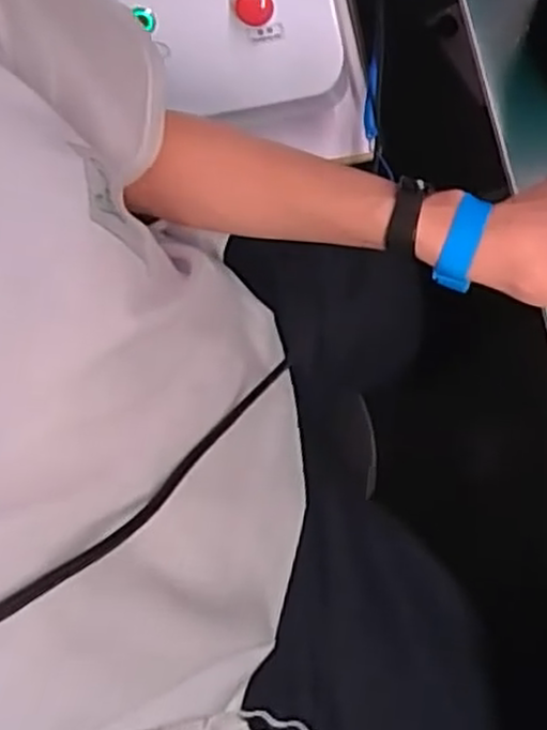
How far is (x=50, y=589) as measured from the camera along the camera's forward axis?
310mm

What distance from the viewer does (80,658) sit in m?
0.331

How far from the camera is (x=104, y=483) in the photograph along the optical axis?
1.095 ft

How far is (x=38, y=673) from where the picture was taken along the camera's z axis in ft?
1.015

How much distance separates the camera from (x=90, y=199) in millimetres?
326

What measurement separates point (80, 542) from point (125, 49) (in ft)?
0.861

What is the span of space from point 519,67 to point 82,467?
38.3 cm

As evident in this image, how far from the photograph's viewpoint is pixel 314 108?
25.74 inches

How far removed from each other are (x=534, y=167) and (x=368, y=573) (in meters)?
0.354

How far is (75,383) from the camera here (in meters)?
0.311

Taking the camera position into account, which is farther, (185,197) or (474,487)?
(474,487)

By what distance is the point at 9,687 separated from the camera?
0.298 metres

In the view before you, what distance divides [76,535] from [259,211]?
0.762 ft

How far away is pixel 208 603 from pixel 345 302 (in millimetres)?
244

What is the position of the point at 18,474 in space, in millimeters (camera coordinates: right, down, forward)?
(-81, 31, 293)

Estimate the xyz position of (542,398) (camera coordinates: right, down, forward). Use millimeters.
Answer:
(302, 35, 860)

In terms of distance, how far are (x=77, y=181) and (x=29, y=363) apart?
7.7 cm

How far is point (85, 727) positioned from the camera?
13.34 inches

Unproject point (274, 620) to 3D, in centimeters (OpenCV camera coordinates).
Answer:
(0.7, 16.0, 57.7)
